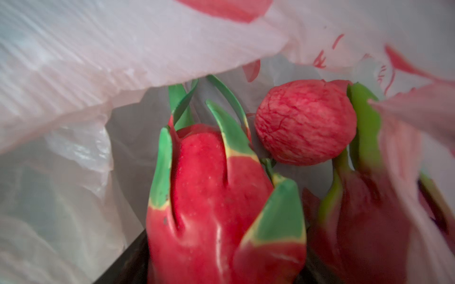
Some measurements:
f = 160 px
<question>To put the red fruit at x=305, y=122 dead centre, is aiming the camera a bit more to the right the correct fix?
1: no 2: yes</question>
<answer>2</answer>
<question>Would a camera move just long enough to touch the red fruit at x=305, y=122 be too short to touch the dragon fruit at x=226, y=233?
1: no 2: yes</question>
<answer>1</answer>
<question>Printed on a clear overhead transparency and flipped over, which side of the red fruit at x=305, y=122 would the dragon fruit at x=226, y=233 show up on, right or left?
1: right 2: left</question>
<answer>1</answer>
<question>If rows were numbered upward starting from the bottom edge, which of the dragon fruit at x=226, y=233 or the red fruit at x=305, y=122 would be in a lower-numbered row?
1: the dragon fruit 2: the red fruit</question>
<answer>1</answer>
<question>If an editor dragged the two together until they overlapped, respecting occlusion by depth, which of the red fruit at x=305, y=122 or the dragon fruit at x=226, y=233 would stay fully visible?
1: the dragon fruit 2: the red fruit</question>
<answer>1</answer>
